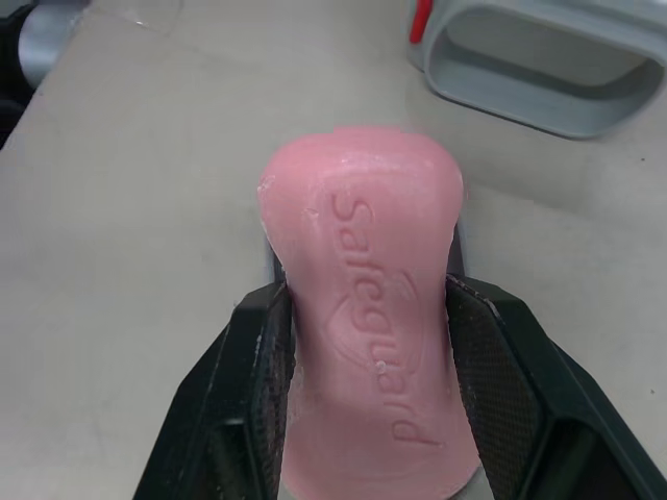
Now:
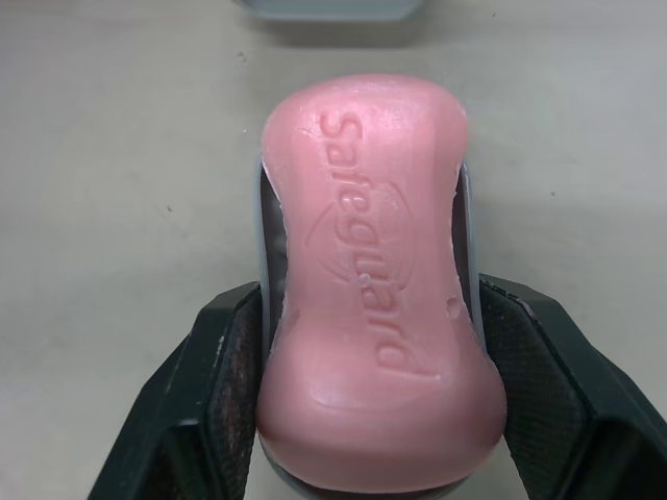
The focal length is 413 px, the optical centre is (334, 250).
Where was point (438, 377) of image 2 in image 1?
moved
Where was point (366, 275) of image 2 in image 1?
moved
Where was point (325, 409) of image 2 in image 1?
moved
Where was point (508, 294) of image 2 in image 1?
on the gripper
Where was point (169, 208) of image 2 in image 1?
hidden
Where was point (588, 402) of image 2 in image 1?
on the gripper
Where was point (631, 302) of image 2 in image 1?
out of view
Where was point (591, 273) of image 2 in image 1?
out of view
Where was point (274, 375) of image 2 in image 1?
moved
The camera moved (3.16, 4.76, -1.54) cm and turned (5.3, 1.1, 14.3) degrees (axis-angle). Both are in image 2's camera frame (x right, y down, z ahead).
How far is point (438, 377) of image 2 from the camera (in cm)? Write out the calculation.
Match in image 1: it moved, so can't triangulate
Depth ≈ 7.0 cm
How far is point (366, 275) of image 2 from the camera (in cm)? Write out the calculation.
Match in image 1: it moved, so can't triangulate
Depth ≈ 7.6 cm
